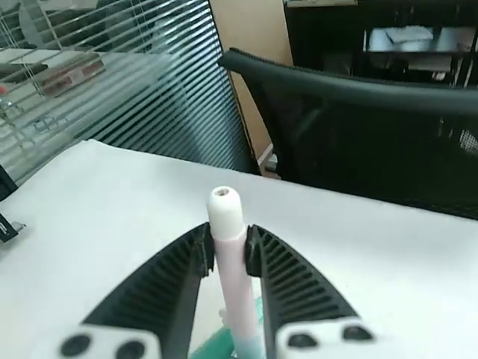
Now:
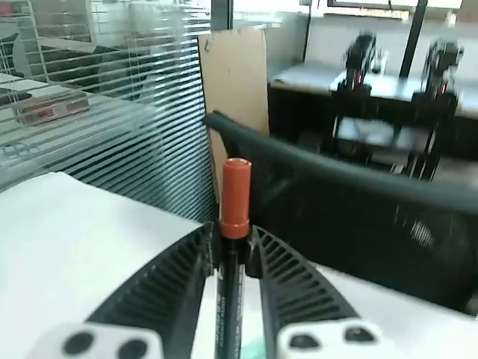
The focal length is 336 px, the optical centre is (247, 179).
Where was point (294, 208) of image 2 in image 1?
[328, 141]
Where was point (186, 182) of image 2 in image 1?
[215, 128]
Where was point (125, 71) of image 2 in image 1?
[131, 21]
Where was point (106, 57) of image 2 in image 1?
[109, 9]
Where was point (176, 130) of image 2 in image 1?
[196, 75]
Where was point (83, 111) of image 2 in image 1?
[99, 72]
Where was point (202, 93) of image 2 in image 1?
[215, 29]
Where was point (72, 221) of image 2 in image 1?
[112, 184]
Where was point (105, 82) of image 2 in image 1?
[115, 37]
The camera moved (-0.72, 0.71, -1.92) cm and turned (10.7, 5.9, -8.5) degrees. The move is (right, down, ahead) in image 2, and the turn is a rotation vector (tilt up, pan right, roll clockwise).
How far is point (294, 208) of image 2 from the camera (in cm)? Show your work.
Match in image 1: (328, 141)
Lens distortion: small
Corrected for the turn = (328, 141) rotated by (-10.7, -5.9, 8.5) degrees = (292, 214)
Parallax in y = 214 − 208 = 6 px, too small to triangulate
Depth by eye ≈ 57.7 cm
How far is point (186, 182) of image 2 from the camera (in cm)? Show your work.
Match in image 1: (215, 128)
Lens distortion: small
Corrected for the turn = (215, 128) rotated by (-10.7, -5.9, 8.5) degrees = (184, 184)
Parallax in x = 184 − 186 = -2 px, too small to triangulate
Depth by eye ≈ 142.9 cm
